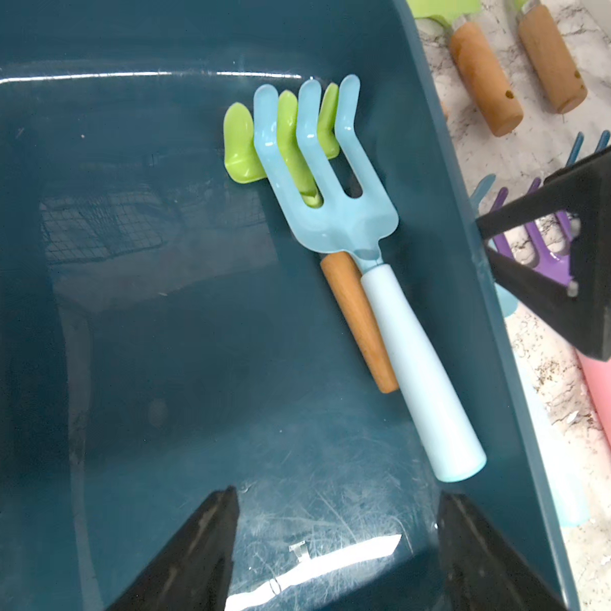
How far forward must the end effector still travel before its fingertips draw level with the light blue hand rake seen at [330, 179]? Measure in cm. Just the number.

14.0

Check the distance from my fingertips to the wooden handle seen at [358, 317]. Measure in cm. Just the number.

10.6

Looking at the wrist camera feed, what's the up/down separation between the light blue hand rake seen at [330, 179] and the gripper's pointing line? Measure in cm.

up by 6.3

